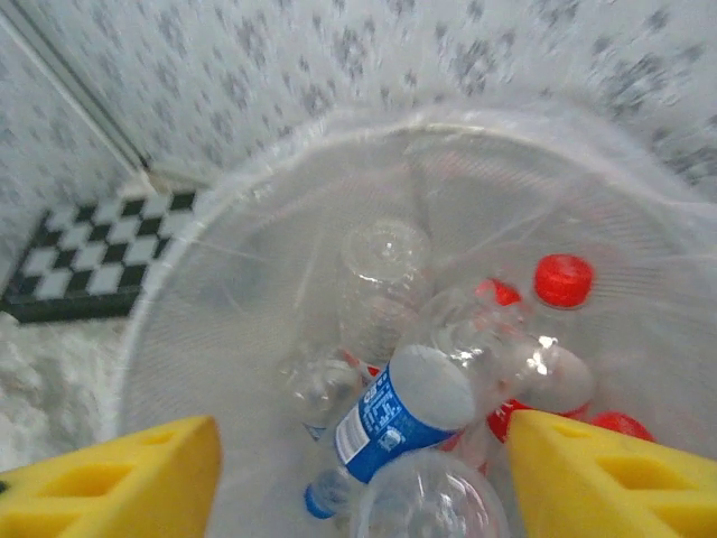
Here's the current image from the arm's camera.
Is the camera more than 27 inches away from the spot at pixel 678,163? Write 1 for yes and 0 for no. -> 0
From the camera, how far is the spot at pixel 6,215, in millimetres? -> 635 millimetres.
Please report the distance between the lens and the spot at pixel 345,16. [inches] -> 14.5 inches.
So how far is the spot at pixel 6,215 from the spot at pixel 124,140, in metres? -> 0.212 metres.
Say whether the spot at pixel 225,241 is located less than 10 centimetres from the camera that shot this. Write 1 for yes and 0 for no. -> 0
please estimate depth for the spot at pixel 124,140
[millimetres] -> 742 millimetres.
